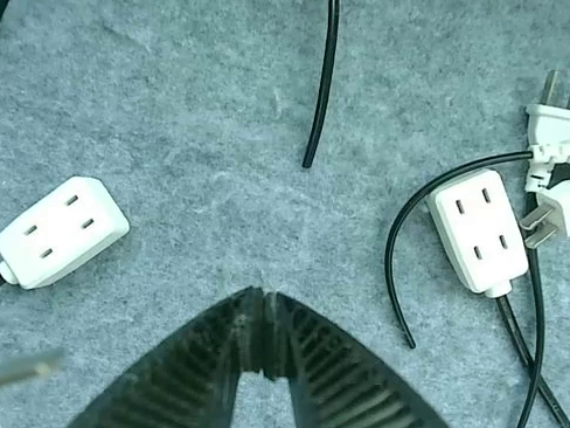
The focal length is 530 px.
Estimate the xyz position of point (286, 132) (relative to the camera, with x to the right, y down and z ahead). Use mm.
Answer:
(1, -37, 240)

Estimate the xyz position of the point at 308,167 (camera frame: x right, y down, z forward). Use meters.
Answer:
(0.011, -0.021, 0.242)

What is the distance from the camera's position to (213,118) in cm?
23.9

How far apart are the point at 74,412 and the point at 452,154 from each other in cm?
21.6

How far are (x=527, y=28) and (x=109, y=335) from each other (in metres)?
0.237

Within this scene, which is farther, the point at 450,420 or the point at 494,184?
the point at 450,420

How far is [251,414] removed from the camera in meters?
0.254

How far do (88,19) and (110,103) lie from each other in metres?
0.037

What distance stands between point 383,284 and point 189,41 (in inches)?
5.59

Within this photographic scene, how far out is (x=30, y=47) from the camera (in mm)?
237

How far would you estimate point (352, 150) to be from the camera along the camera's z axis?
0.241m

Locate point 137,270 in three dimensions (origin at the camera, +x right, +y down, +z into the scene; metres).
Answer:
(-0.069, 0.026, 0.248)

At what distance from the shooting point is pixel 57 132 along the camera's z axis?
24.1cm

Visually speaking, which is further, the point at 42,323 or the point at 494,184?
the point at 42,323

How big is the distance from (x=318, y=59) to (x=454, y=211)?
9.0 centimetres

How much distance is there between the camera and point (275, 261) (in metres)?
0.247

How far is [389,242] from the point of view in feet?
0.777

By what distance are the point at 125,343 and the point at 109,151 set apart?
3.53 inches

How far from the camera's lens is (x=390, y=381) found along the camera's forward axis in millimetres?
93

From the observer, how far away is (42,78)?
23.9 centimetres
